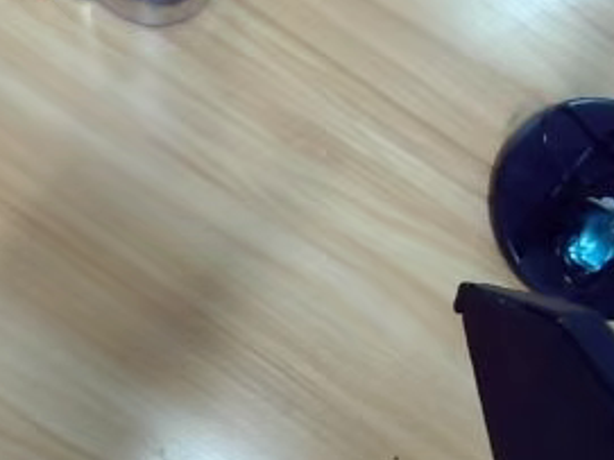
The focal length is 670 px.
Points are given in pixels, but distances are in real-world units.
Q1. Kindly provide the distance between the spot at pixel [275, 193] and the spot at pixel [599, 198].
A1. about 0.142 metres

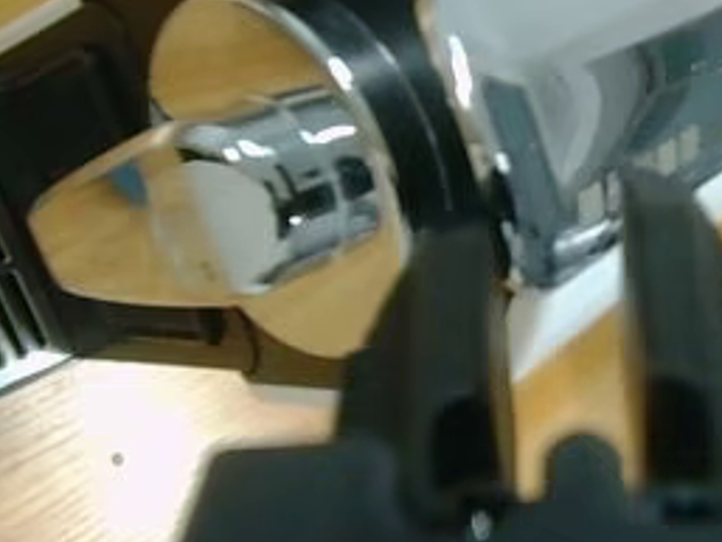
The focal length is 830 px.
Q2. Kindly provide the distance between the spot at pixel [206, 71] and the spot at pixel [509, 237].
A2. about 0.061 metres

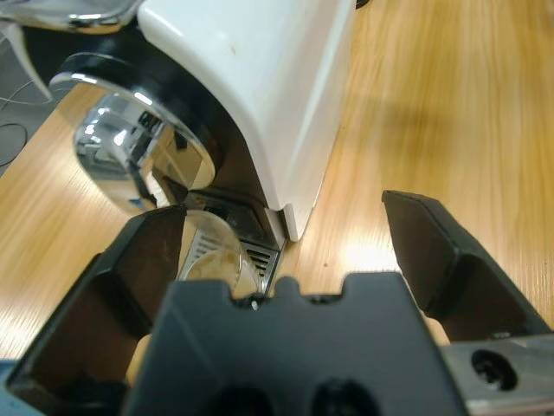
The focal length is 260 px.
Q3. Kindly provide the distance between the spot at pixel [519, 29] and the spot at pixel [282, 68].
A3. about 0.490 metres

